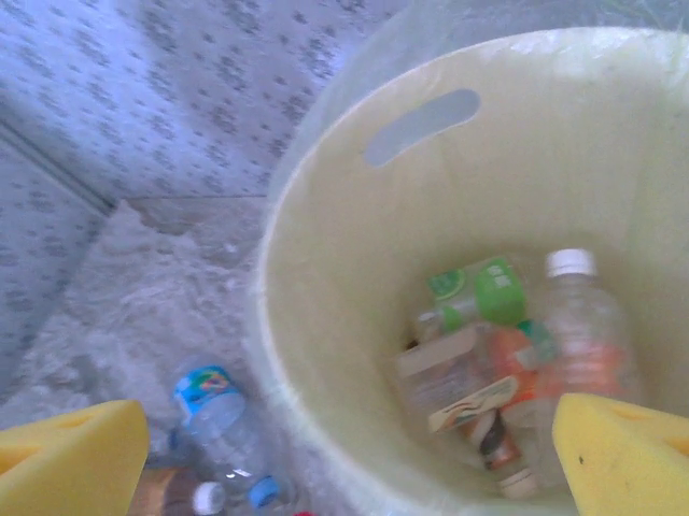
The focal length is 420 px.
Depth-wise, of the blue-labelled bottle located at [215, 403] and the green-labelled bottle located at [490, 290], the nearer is the green-labelled bottle.
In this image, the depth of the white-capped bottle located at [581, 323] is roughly 0.321 metres.
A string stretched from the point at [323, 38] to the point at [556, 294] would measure 0.327 metres.
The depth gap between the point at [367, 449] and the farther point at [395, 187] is 0.152 metres.
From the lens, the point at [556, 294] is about 0.345 metres away.
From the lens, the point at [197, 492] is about 0.438 metres away.
